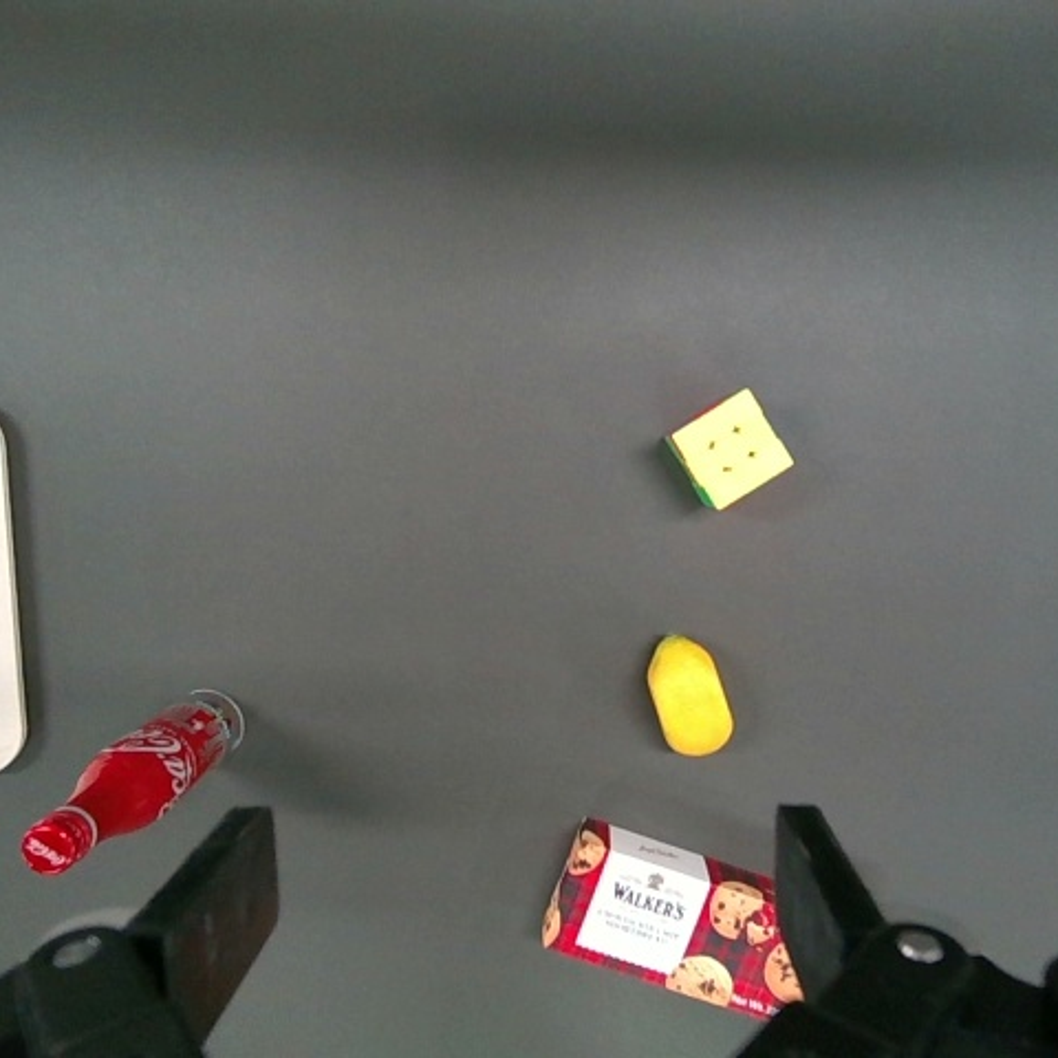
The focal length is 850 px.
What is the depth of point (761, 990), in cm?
58.4
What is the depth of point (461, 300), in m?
0.57
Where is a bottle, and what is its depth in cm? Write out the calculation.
Position in the image: (135, 776)
Edges: (109, 748), (155, 818)
Apparent size = sqrt((155 - 109)^2 + (818 - 748)^2) = 84 px
Physical size ≈ 4.9 cm
Depth = focal length * physical size / apparent size = 850 * 4.9 / 84 = 49.6 cm
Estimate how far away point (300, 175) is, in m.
0.56
